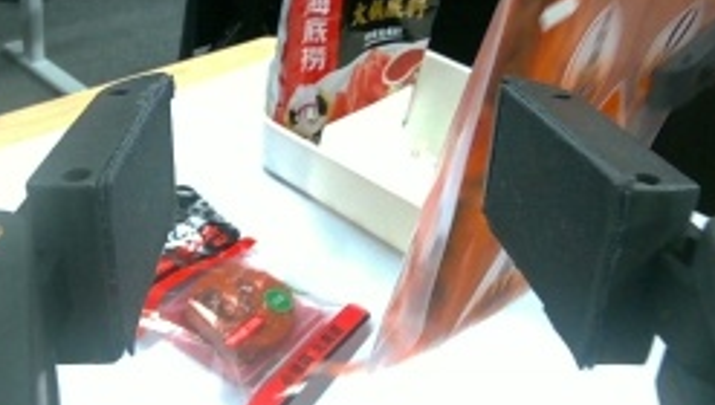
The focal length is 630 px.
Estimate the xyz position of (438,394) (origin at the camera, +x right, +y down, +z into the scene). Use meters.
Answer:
(0.043, 0.105, 0.360)

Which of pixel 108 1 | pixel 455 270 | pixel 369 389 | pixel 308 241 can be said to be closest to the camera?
pixel 455 270

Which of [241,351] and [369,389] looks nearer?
[241,351]

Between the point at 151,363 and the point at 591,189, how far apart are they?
0.970 feet

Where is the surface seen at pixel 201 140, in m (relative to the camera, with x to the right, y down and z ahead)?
(-0.130, -0.052, 0.510)

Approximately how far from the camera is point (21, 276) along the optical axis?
0.063 metres

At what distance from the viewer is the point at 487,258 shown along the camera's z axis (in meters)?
0.209

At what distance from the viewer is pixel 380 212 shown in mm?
434

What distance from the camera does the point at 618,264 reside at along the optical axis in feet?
0.272

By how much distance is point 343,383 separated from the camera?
35.1cm

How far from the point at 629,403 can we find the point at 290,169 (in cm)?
26.1

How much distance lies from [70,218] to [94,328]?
0.052ft

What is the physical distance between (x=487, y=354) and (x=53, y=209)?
13.85 inches

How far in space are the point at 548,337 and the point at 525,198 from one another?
0.337 metres

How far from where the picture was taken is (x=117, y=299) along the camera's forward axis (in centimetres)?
7.9

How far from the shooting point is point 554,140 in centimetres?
9.4

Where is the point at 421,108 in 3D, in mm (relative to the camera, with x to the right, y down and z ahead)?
(53, -80, 535)

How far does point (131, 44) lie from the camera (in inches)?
79.82

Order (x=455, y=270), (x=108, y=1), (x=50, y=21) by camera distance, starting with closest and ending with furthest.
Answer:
(x=455, y=270), (x=50, y=21), (x=108, y=1)

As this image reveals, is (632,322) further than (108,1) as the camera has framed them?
No

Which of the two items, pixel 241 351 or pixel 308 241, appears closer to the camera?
pixel 241 351

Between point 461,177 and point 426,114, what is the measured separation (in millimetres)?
354

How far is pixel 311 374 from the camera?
13.26 inches
